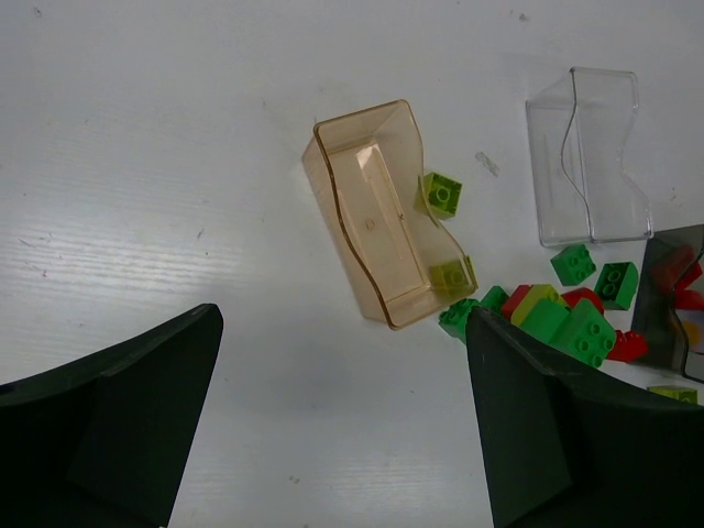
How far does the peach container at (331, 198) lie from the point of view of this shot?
around 34.7 cm
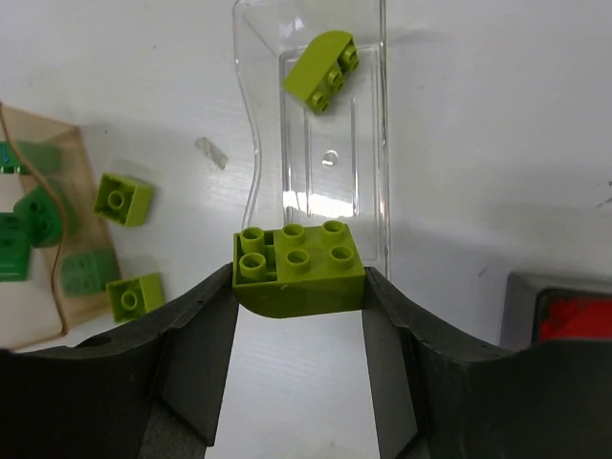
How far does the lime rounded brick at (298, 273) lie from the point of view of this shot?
around 13.2 cm
